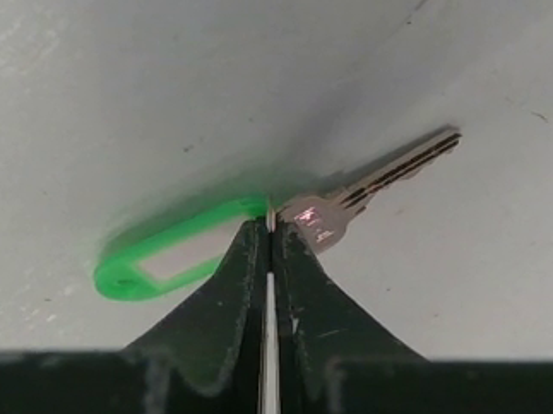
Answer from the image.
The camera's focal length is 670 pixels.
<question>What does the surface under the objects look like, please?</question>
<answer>Plain light grey, with small specks</answer>
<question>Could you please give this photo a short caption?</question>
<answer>Gripper above a tagged key</answer>
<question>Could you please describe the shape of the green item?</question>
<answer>It is a long, narrow shape with rounded ends.</answer>
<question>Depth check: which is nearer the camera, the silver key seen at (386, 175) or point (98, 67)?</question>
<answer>Point (98, 67)</answer>
